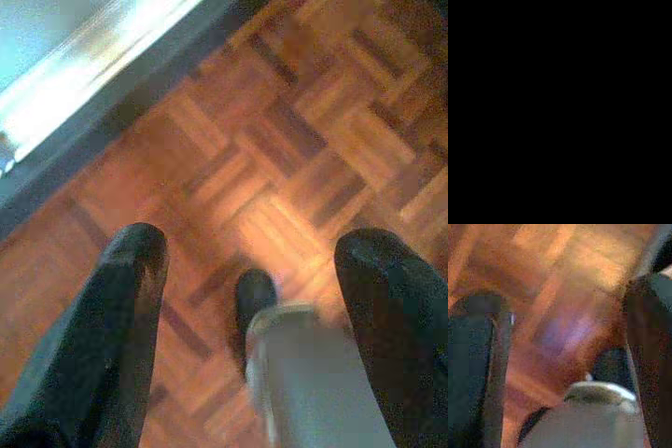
please estimate depth for pixel 572,266
Answer:
25.4 inches
Along the viewing direction, how far away is pixel 513,231?
Answer:
25.4 inches
Tell me the distance from the viewpoint to pixel 483,227.
Answer:
25.5 inches
How much distance separates the camera from pixel 571,325?
Answer:
25.7 inches
What's the camera depth reading for pixel 544,340?
Answer:
25.9 inches
Tell me the distance from the viewpoint to pixel 563,224.
Answer:
25.1 inches
Say the depth of pixel 464,252.
Answer:
25.7 inches
